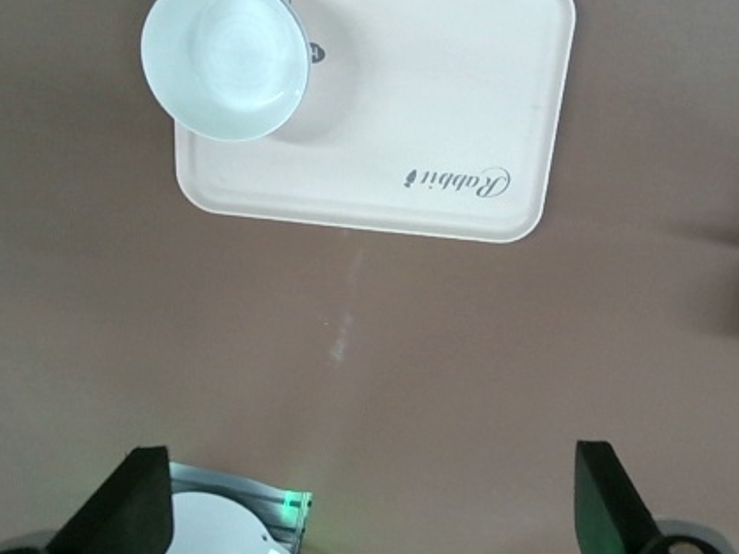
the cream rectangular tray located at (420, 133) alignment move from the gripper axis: right: 1.0 cm; up: 8.0 cm
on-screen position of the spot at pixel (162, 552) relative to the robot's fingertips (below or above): below
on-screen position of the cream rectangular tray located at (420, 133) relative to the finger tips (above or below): above
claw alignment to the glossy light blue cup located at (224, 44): left: 14.0 cm; up: 14.7 cm
